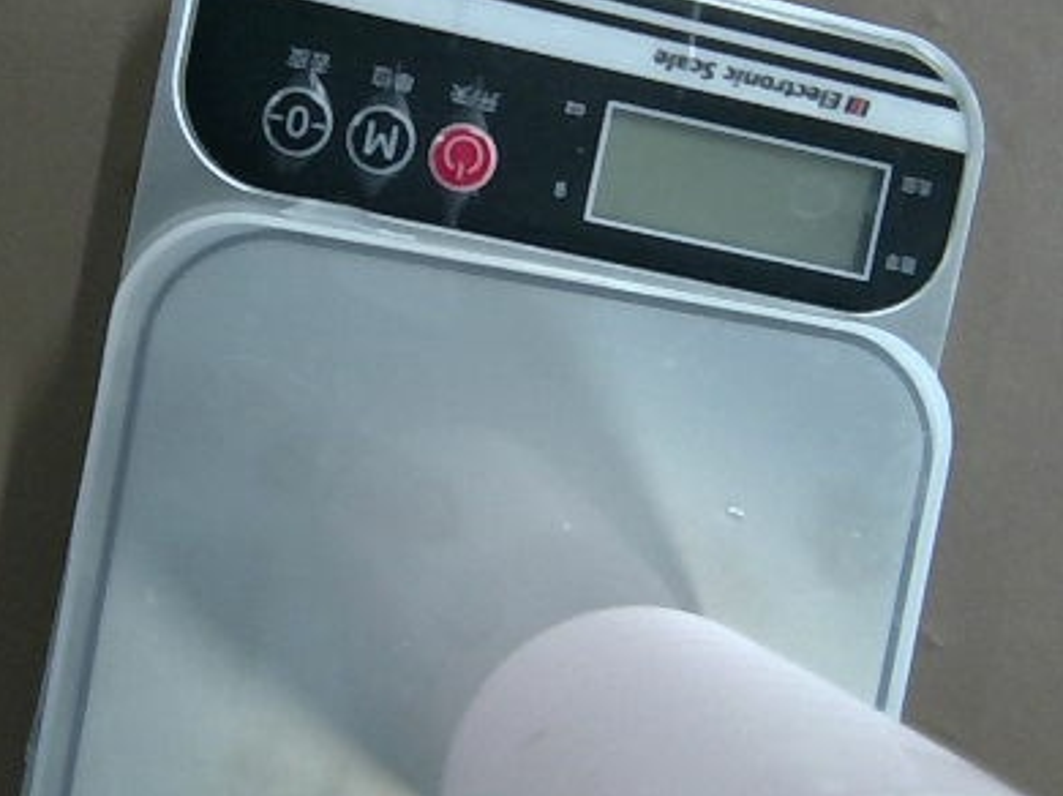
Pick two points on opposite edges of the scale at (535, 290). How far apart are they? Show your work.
True size ≈ 14.4 cm
Edge pixels: (98, 399), (929, 553)
Size in pixels = √((929 − 98)² + (553 − 399)²) = 845 px
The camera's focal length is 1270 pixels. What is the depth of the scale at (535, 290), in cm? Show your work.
Depth = focal length × true size ÷ size in pixels = 1270 × 14.4 ÷ 845 = 21.6 cm
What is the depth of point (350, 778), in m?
0.207
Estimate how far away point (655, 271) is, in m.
0.225
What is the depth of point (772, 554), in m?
0.216
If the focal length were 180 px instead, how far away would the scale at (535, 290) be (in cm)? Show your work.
Depth = focal length × true size ÷ size in pixels = 180 × 14.4 ÷ 845 = 3.1 cm
